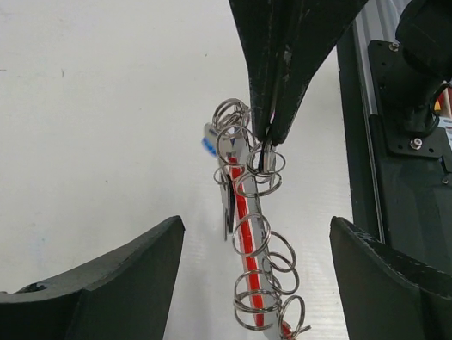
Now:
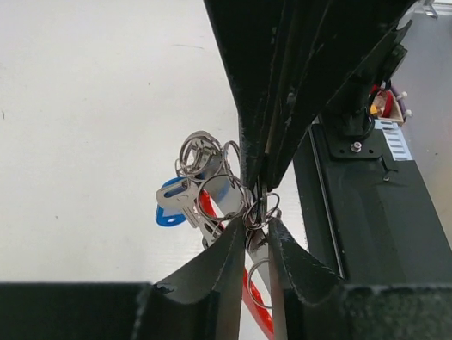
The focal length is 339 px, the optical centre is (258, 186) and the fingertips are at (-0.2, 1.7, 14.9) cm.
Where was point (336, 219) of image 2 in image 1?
[387, 217]
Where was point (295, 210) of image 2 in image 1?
[345, 202]
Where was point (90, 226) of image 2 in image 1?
[137, 194]
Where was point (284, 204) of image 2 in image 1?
[334, 194]
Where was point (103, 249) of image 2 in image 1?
[148, 218]
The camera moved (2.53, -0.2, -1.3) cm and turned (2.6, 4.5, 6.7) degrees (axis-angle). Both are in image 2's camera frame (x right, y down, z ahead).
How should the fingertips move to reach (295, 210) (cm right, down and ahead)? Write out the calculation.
Match in image 1: (345, 202)
Lens distortion: small
Without the rotation = (345, 202) rotated by (-2.6, -4.5, -6.7) degrees = (319, 208)
Disparity in x = 319 − 295 = 24 px
Pixels from centre = 319 − 258 = 61 px
Depth = (focal length × move right − pixels from centre × move ahead) / disparity = (339 × 2.53 − 61 × (-1.3)) / 24 = (857.67 − (-79.3)) / 24 = 936.97 / 24 = 39.0 cm
Right of the camera = (x − centre x) × depth / focal length = (295 − 258) × 39.0 / 339 = 4.3 cm
Down from the camera = (y − centre y) × depth / focal length = (210 − 186) × 39.0 / 339 = 2.8 cm
From the fingertips = (right, down, depth) − fingertips = (4.3, 2.8, 39.0) − (-0.2, 1.7, 14.9) = (4.5, 1.1, 24.1) cm
Would closing now pinch that exact spot? no
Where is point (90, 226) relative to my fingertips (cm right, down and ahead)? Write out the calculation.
Match in image 1: (137, 194)
Lens distortion: small, but the parallax is too slight for a reliable depth
Depth ≈ 33.9 cm
Right of the camera ≈ -17.0 cm
Down from the camera ≈ 4.1 cm
From the fingertips = (right, down, depth) − fingertips = (-17.0, 4.1, 33.9) − (-0.2, 1.7, 14.9) = (-16.8, 2.4, 19.0) cm
Would closing now pinch that exact spot? no
